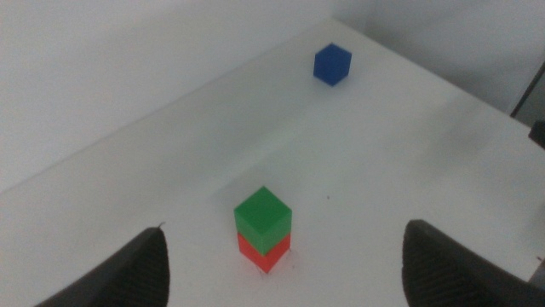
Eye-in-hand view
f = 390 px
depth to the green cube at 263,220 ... 0.453 m.
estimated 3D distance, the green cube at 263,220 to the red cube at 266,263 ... 0.078 m.
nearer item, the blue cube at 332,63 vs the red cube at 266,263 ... The red cube.
